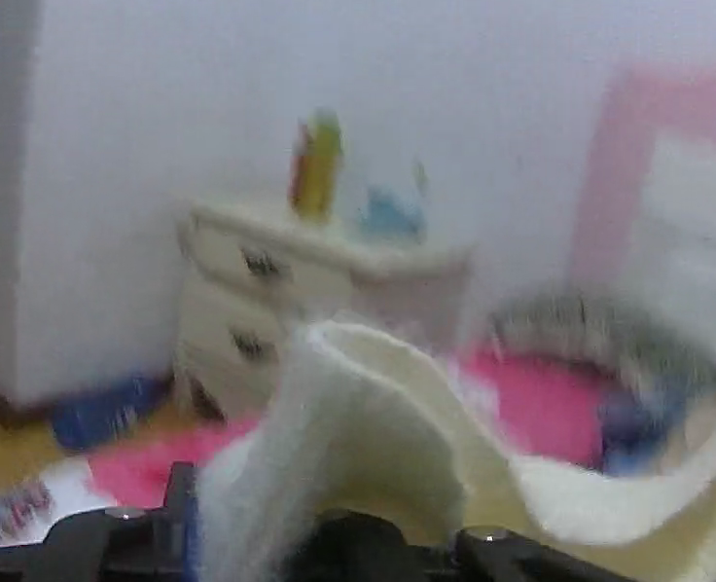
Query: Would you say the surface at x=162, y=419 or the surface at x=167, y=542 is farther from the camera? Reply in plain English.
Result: From the camera's viewpoint, the farther of the surface at x=162, y=419 and the surface at x=167, y=542 is the surface at x=162, y=419.
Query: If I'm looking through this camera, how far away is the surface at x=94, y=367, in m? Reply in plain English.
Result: The distance from the camera to the surface at x=94, y=367 is 1.61m.
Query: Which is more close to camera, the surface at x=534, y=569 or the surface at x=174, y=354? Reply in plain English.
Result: In the comparison between the surface at x=534, y=569 and the surface at x=174, y=354, the closer to the camera is the surface at x=534, y=569.
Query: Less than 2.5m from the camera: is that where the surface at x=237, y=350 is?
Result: Yes.
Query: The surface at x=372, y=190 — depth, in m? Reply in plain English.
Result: The image puts the surface at x=372, y=190 at a depth of 1.62m.
